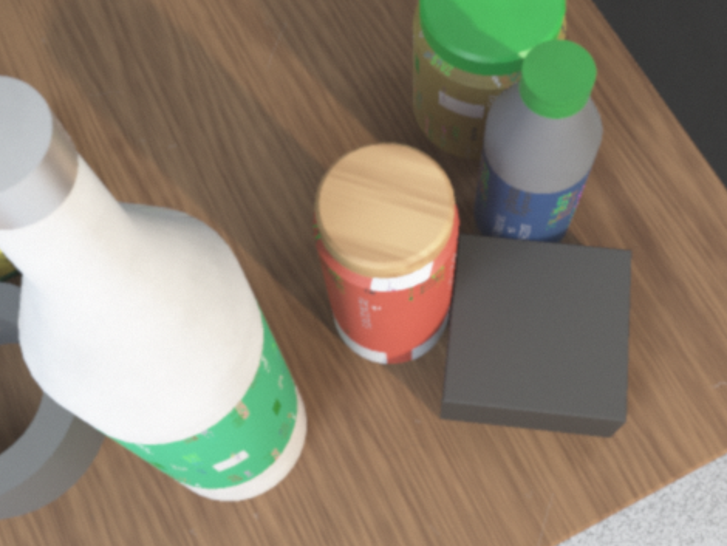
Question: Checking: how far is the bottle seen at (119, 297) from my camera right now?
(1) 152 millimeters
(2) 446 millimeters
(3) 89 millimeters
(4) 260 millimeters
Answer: (4) 260 millimeters

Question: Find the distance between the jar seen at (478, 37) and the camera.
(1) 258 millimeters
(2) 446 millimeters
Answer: (2) 446 millimeters

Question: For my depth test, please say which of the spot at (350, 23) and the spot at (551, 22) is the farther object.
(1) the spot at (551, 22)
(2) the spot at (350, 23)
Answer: (2) the spot at (350, 23)

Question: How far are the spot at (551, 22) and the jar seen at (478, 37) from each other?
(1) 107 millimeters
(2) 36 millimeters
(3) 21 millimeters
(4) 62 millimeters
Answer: (2) 36 millimeters

